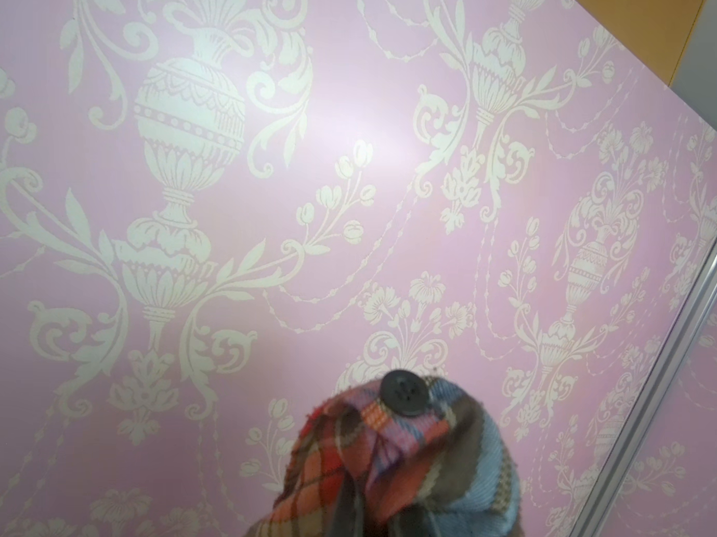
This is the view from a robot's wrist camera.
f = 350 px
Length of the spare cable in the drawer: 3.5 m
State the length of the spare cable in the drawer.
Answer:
The spare cable is 3.5 m long.
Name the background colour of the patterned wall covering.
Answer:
It is a pale pinkish lilac.
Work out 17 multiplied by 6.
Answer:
17 multiplied by 6 is 102.
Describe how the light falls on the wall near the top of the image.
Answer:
There is a soft, bright glare on the wall near the top.
Let me know the depth of the black button at <403, 391>.
Answer:
8.8 centimeters.
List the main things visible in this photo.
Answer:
A bunched piece of plaid fabric with a button, patterned wallpaper and a metallic strip are in view.
